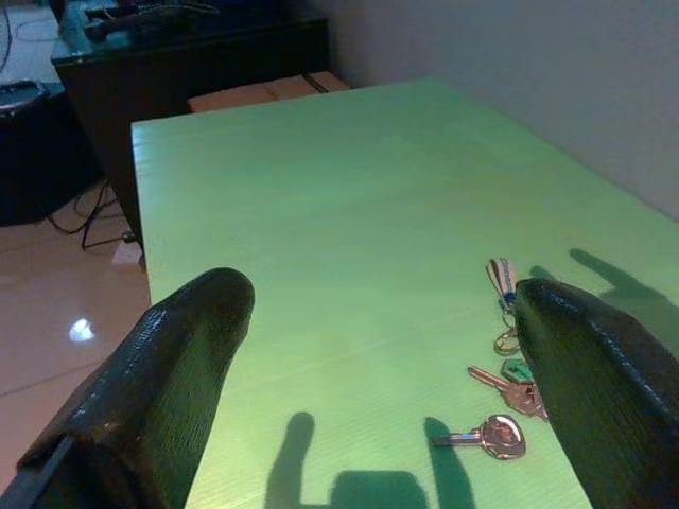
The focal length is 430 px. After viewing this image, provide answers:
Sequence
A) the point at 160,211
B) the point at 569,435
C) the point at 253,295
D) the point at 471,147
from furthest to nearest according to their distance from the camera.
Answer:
the point at 471,147 → the point at 160,211 → the point at 253,295 → the point at 569,435

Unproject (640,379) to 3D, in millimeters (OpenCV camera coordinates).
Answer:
(42, 17, 61)

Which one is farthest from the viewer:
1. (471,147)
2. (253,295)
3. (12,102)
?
(12,102)

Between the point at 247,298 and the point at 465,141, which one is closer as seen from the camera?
the point at 247,298

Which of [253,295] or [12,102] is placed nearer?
[253,295]

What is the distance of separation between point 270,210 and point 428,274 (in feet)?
0.54

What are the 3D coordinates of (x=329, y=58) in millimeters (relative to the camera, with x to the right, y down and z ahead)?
(-32, -449, 963)

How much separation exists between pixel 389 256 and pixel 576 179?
24.3cm

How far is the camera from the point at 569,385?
78mm

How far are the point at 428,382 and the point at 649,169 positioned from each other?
0.32 m

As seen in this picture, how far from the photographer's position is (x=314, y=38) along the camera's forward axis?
918mm

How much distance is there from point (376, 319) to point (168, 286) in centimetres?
16.1

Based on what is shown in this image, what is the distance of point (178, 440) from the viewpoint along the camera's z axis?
0.07 m

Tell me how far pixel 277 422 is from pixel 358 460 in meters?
0.05

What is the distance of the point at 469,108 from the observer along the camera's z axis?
23.18 inches

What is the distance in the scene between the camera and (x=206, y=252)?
36.2 centimetres

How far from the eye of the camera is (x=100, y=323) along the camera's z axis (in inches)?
38.95

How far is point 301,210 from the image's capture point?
411 mm

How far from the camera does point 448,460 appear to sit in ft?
0.78

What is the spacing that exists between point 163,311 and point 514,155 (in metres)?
0.49

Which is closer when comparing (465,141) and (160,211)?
(160,211)

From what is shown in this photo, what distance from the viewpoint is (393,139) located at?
1.717ft

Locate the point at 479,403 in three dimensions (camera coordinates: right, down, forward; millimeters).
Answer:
(83, 89, 262)
